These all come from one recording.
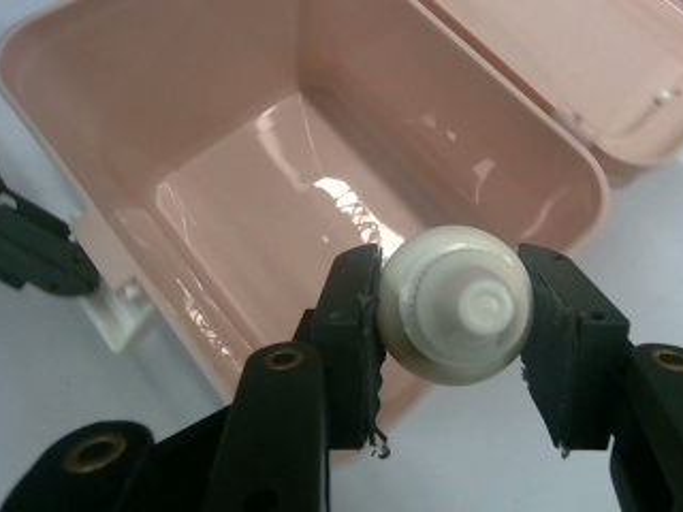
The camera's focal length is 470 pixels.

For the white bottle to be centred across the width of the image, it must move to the left.
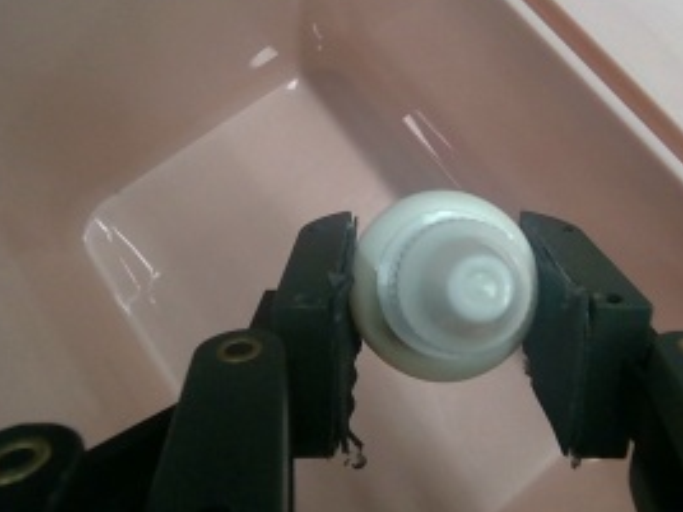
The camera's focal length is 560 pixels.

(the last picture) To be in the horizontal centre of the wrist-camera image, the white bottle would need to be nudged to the left.
